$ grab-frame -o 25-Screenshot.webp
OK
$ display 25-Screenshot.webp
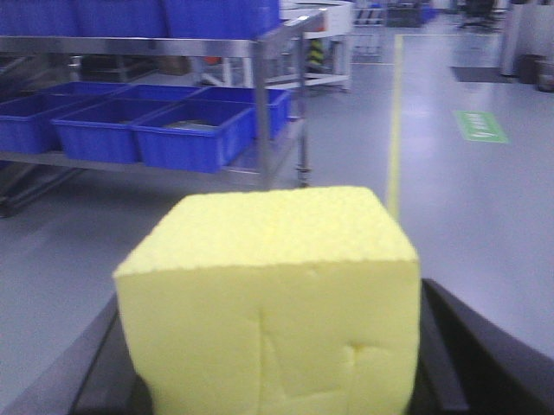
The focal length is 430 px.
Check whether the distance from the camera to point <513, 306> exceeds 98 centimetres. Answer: Yes
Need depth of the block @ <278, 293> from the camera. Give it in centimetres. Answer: 8 centimetres
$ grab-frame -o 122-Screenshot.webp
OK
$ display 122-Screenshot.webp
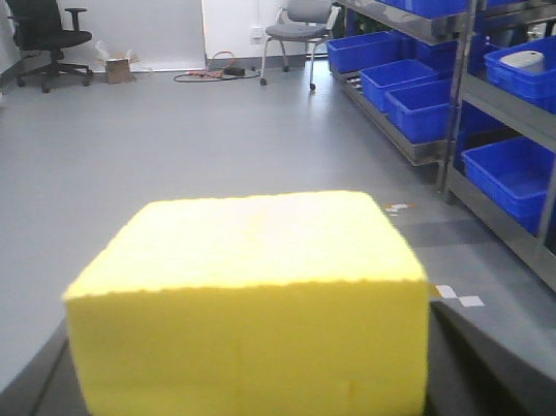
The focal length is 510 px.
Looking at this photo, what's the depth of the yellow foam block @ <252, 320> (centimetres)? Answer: 8 centimetres
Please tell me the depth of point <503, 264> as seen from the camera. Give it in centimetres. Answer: 181 centimetres
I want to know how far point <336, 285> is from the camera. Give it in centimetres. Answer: 7 centimetres
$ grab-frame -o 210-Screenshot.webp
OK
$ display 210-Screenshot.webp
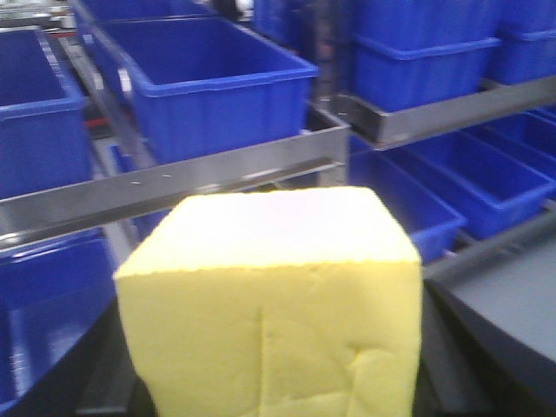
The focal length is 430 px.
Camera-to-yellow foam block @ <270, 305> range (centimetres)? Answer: 8 centimetres
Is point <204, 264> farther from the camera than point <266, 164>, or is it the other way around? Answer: Point <266, 164>
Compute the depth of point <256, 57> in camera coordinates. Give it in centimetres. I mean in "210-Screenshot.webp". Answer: 107 centimetres
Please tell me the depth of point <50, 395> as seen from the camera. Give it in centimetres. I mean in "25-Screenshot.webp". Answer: 7 centimetres
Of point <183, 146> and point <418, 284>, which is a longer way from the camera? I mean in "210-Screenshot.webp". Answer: Point <183, 146>
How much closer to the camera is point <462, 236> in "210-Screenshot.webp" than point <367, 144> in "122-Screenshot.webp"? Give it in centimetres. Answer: 133 centimetres
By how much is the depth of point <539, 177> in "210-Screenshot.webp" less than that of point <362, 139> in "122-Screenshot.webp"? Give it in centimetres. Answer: 134 centimetres
